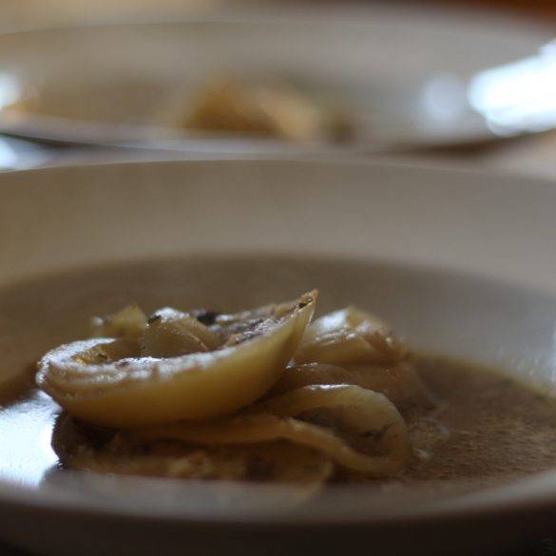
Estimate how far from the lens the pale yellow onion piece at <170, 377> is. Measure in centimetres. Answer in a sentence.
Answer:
Relative to the camera, the pale yellow onion piece at <170, 377> sits at a depth of 34.9 cm.
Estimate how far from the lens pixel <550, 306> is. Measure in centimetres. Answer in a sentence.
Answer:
Relative to the camera, pixel <550, 306> sits at a depth of 43.7 cm.
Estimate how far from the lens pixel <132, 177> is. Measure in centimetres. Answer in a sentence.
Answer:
Relative to the camera, pixel <132, 177> sits at a depth of 46.9 cm.
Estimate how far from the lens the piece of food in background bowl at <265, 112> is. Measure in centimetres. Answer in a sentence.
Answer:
Relative to the camera, the piece of food in background bowl at <265, 112> sits at a depth of 67.2 cm.
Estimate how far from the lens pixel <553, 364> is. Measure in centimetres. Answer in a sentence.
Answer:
Relative to the camera, pixel <553, 364> sits at a depth of 42.5 cm.
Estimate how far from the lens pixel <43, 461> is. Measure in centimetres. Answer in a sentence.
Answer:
Relative to the camera, pixel <43, 461> sits at a depth of 36.9 cm.
